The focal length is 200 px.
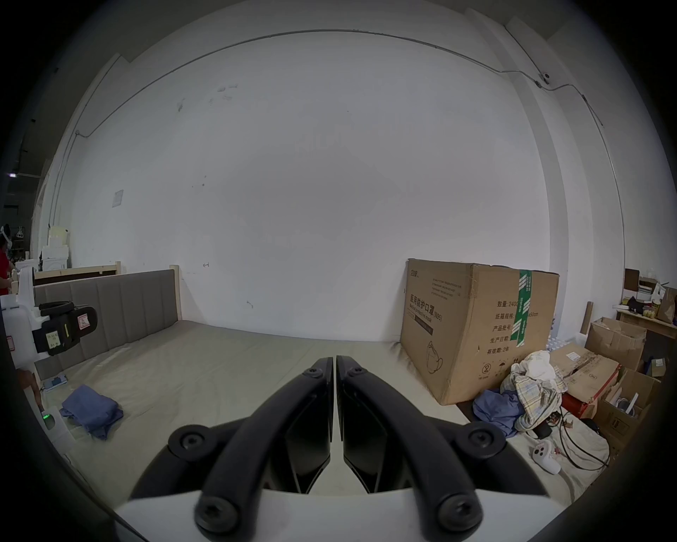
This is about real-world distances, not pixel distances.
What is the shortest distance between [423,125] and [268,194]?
1121 mm

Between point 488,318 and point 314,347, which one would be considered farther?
point 314,347

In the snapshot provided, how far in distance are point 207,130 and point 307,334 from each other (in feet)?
5.434

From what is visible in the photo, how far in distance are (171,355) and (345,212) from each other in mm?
1173

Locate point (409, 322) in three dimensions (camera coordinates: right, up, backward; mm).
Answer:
(383, -275, -1024)

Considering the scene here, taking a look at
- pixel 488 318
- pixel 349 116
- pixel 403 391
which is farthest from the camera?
pixel 349 116

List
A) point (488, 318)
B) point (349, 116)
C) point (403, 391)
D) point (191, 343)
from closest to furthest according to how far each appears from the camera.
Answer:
1. point (488, 318)
2. point (403, 391)
3. point (191, 343)
4. point (349, 116)

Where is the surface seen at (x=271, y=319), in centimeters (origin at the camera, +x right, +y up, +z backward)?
(-40.8, -29.2, -115.2)

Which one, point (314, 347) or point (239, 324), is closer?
point (314, 347)

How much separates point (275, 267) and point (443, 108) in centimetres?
164.1

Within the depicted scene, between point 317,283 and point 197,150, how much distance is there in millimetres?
1342

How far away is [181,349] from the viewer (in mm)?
745

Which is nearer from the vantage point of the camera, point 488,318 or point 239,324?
point 488,318

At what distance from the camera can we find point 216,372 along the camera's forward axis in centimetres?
64.7

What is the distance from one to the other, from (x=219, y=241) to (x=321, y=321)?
0.816 m

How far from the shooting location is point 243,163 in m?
1.080

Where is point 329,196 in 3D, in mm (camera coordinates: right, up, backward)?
(-52, 433, -1096)

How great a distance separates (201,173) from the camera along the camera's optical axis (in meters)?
1.082

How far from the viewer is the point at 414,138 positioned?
1057 millimetres

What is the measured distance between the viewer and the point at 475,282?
50.6 centimetres

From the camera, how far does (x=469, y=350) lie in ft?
1.712

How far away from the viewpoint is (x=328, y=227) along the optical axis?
111.1 cm

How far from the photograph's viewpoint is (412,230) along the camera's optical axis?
43.61 inches
